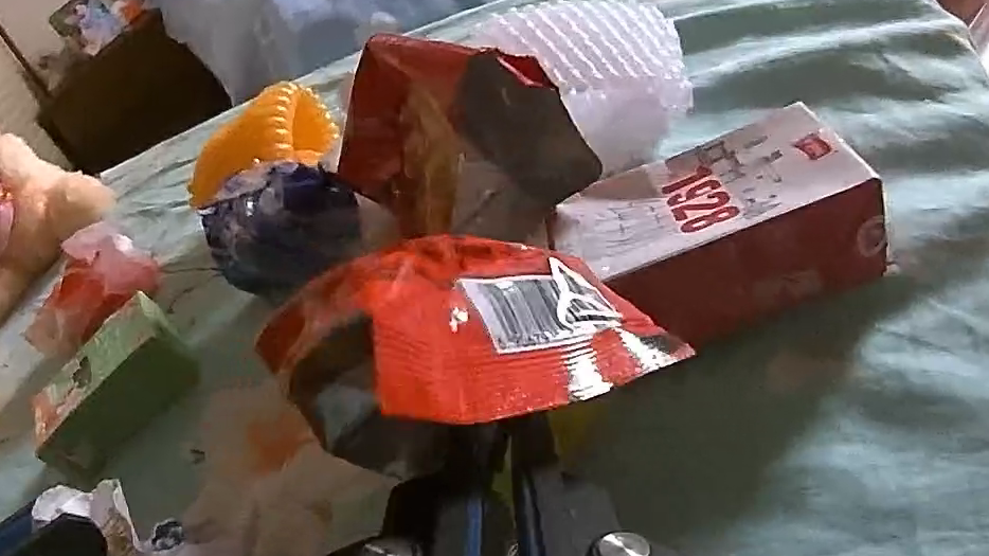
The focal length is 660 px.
Looking at the red snack bag near (433, 329) and the cream teddy bear near (3, 210), the camera sits closer to the red snack bag.
